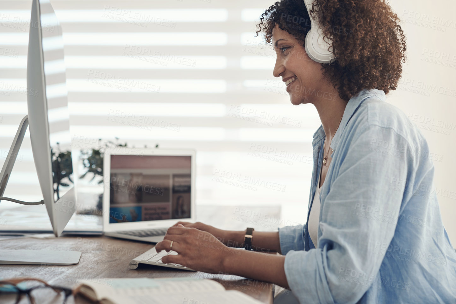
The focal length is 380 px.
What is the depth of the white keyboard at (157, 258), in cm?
103.9
